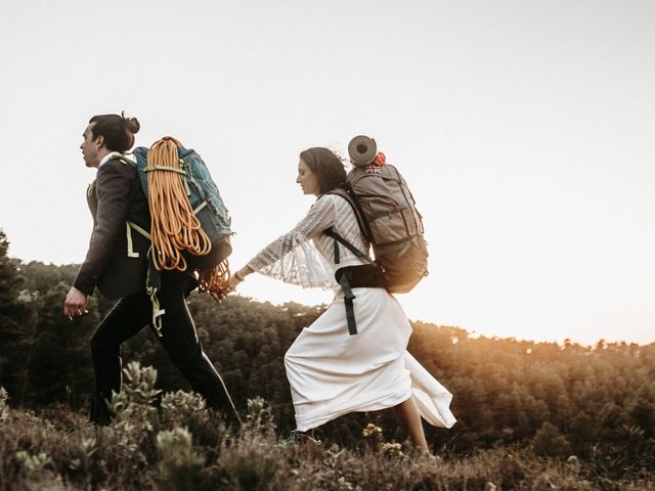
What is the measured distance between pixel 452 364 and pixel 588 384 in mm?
3444

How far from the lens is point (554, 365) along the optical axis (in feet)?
62.4

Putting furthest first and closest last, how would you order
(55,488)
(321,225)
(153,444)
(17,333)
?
(17,333)
(321,225)
(153,444)
(55,488)

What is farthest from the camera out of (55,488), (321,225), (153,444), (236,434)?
(321,225)

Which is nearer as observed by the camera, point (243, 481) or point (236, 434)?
point (243, 481)

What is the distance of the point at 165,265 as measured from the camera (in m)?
4.45

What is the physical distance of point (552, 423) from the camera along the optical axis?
18188 mm

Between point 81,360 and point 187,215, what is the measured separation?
14.9 metres

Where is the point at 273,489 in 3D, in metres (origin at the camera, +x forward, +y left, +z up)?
(3.02, 0.23, -1.02)

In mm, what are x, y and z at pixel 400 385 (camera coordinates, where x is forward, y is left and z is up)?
(4922, -500, -955)

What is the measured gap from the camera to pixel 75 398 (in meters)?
18.0

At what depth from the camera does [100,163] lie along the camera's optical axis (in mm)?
4773

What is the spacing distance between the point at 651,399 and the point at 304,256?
14.5 metres

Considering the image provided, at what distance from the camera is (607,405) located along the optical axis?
53.9ft

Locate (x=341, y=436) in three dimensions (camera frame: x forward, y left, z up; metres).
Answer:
(17.28, -0.33, -4.58)

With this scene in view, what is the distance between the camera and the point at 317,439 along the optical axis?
4988mm

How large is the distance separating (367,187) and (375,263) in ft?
1.74

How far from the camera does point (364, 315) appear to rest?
16.1 feet

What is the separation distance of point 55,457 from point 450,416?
3011 millimetres

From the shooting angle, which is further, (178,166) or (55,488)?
(178,166)

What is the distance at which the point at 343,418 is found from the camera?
17703mm

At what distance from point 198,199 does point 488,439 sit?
1579 cm

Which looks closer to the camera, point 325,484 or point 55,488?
point 55,488
